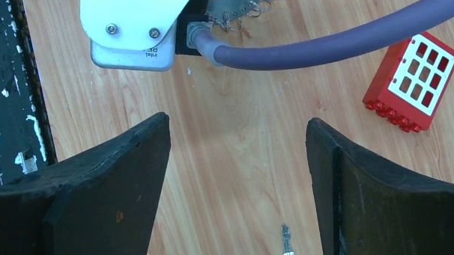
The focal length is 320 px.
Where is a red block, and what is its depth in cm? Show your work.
Position in the image: (408, 85)
Edges: (380, 63), (442, 95)
Size in pixels = √((442 - 380)² + (95 - 63)²) = 70 px
Real size ≈ 7.0 cm
Distance from the camera = focal length × real size / size in pixels = 320 × 7.0 / 70 = 32.0 cm
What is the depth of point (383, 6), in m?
0.374
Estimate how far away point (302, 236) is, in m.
0.321
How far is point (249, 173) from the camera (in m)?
0.321
